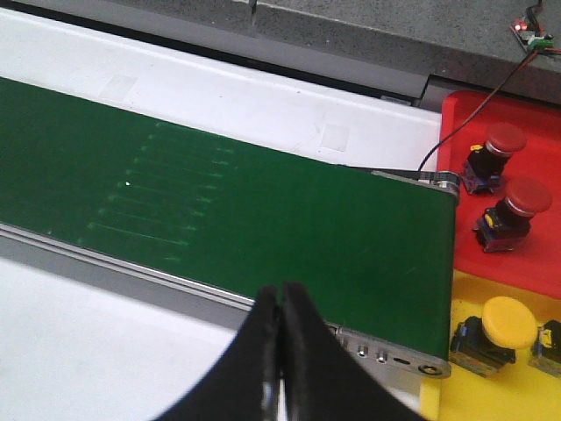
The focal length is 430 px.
Question: To put the yellow button at [509, 322] dead centre, is aiming the camera a bit more to the left the correct fix?
Answer: no

Question: Would a sideways shift to the camera's right take the gripper toward or away from the yellow button at [509, 322]?
Answer: toward

Question: Should someone behind the camera, looking the same way, grab the red button at [529, 195] with their right or left hand to avoid reaching across their body?
Answer: right

